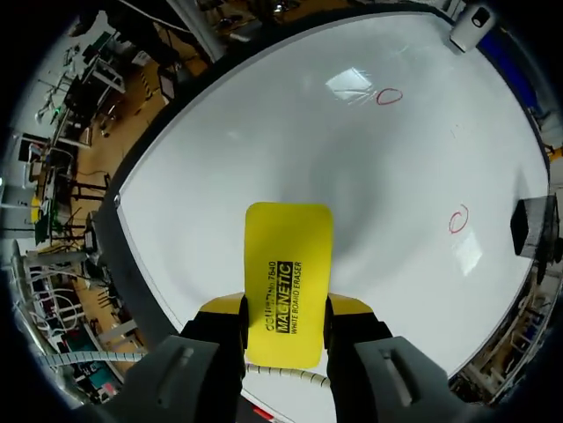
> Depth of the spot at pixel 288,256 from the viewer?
89 millimetres
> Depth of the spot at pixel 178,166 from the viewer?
188 millimetres
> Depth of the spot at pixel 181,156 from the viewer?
187 millimetres
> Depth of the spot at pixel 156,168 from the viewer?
195 millimetres
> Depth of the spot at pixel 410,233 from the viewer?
147 millimetres
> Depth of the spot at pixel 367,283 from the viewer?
153 millimetres
